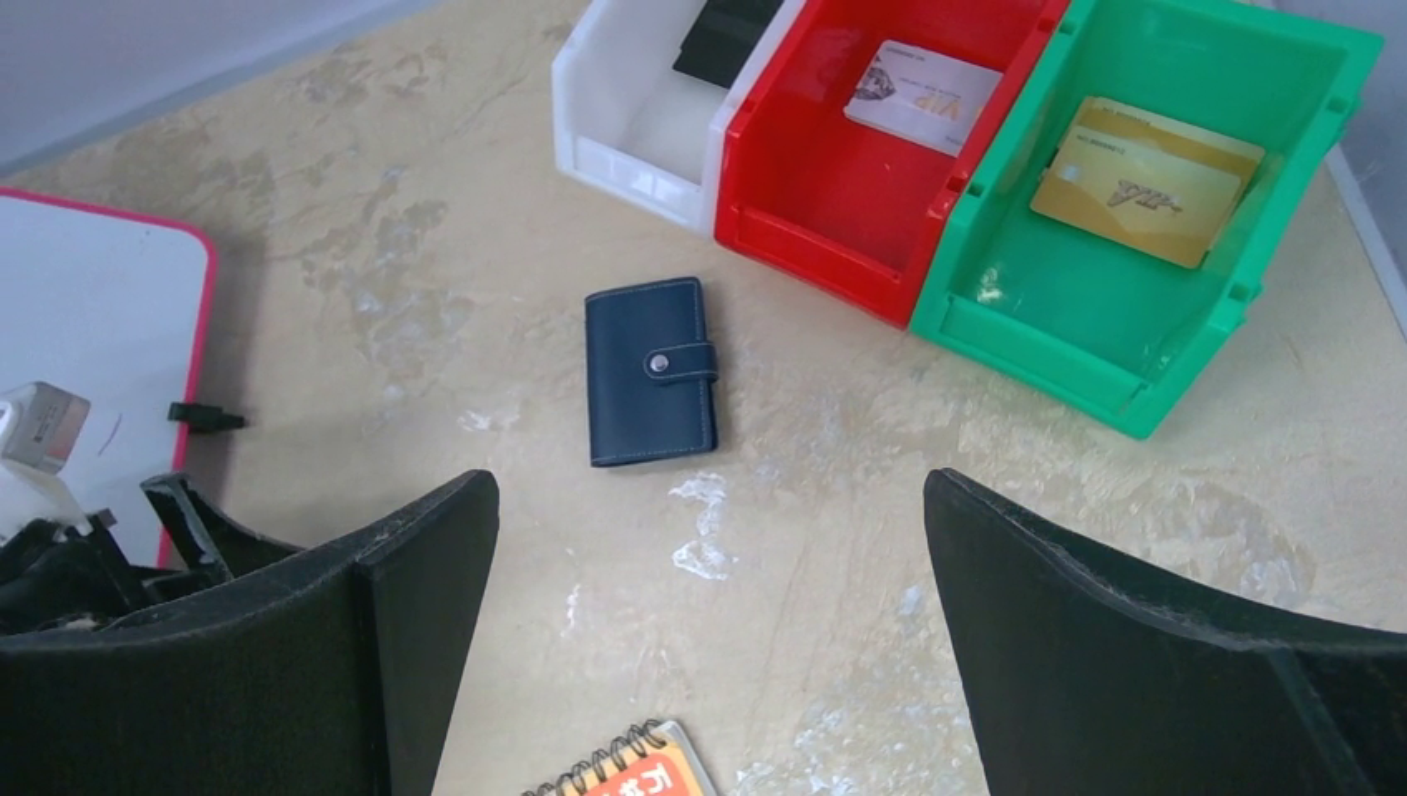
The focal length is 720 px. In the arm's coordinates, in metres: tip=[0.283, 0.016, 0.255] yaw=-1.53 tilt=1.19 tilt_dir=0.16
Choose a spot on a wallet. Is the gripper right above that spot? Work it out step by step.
Wallet: pixel (652, 357)
Going straight down, the gripper lands at: (851, 562)
Gap right in the image: about -0.101 m
Gap up in the image: about 0.114 m
Image right, in the arm's axes = (cos(yaw), sin(yaw)) = (cos(-1.53), sin(-1.53)) = (0.041, -0.999)
Image up, in the arm's axes = (-sin(yaw), cos(yaw)) = (0.999, 0.041)
Move = gap right * image right + gap up * image up = -0.101 * (0.041, -0.999) + 0.114 * (0.999, 0.041) = (0.110, 0.106) m
New position = tip + move = (0.283, 0.016) + (0.110, 0.106) = (0.393, 0.122) m
Length of the move = sqrt(0.110^2 + 0.106^2) = 0.153 m
Lined up (within 0.02 m)? 0.153 >= 0.02, so no
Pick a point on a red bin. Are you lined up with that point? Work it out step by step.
Red bin: pixel (837, 194)
Going straight down, the gripper lands at: (851, 562)
Gap right in the image: about 0.005 m
Gap up in the image: about 0.210 m
Image right, in the arm's axes = (cos(yaw), sin(yaw)) = (cos(-1.53), sin(-1.53)) = (0.041, -0.999)
Image up, in the arm's axes = (-sin(yaw), cos(yaw)) = (0.999, 0.041)
Move = gap right * image right + gap up * image up = 0.005 * (0.041, -0.999) + 0.210 * (0.999, 0.041) = (0.210, 0.004) m
New position = tip + move = (0.283, 0.016) + (0.210, 0.004) = (0.493, 0.020) m
Length of the move = sqrt(0.210^2 + 0.004^2) = 0.210 m
Lined up (within 0.02 m)? 0.210 >= 0.02, so no
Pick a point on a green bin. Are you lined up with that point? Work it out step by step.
Green bin: pixel (1057, 305)
Going straight down, the gripper lands at: (851, 562)
Gap right in the image: about 0.114 m
Gap up in the image: about 0.128 m
Image right, in the arm's axes = (cos(yaw), sin(yaw)) = (cos(-1.53), sin(-1.53)) = (0.041, -0.999)
Image up, in the arm's axes = (-sin(yaw), cos(yaw)) = (0.999, 0.041)
Move = gap right * image right + gap up * image up = 0.114 * (0.041, -0.999) + 0.128 * (0.999, 0.041) = (0.133, -0.109) m
New position = tip + move = (0.283, 0.016) + (0.133, -0.109) = (0.416, -0.093) m
Length of the move = sqrt(0.133^2 + (-0.109)^2) = 0.172 m
Lined up (within 0.02 m)? 0.172 >= 0.02, so no
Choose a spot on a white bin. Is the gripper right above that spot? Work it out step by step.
White bin: pixel (642, 116)
Going straight down, the gripper lands at: (851, 562)
Gap right in the image: about -0.119 m
Gap up in the image: about 0.289 m
Image right, in the arm's axes = (cos(yaw), sin(yaw)) = (cos(-1.53), sin(-1.53)) = (0.041, -0.999)
Image up, in the arm's axes = (-sin(yaw), cos(yaw)) = (0.999, 0.041)
Move = gap right * image right + gap up * image up = -0.119 * (0.041, -0.999) + 0.289 * (0.999, 0.041) = (0.284, 0.131) m
New position = tip + move = (0.283, 0.016) + (0.284, 0.131) = (0.567, 0.147) m
Length of the move = sqrt(0.284^2 + 0.131^2) = 0.313 m
Lined up (within 0.02 m)? 0.313 >= 0.02, so no
